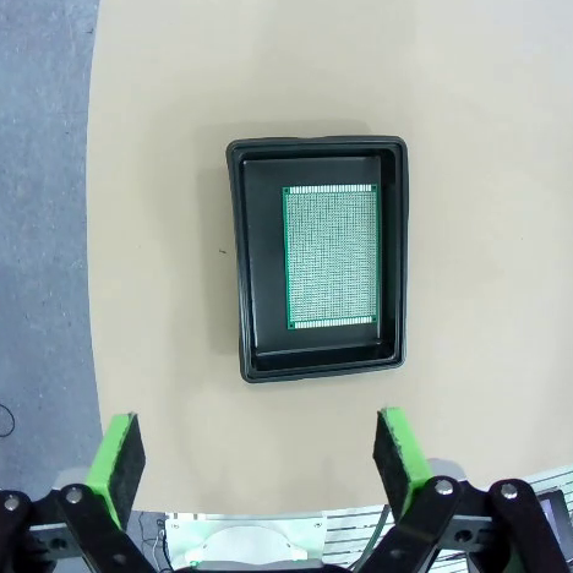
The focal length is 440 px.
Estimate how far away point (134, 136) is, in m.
0.327
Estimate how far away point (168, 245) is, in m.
0.350
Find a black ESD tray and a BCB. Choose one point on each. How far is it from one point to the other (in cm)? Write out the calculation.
Black ESD tray: at (263, 267), depth: about 35.8 cm
BCB: at (331, 258), depth: about 36.0 cm
Gap in the image plane: about 5.6 cm
Depth gap = 36.0 - 35.8 = 0.2 cm
Straight-line distance = sqrt(gap in the image plane^2 + depth gap^2) = sqrt(5.6^2 + 0.2^2) = 5.6 cm
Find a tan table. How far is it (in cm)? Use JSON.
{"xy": [503, 132], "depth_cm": 34.9}
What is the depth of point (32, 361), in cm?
125.4
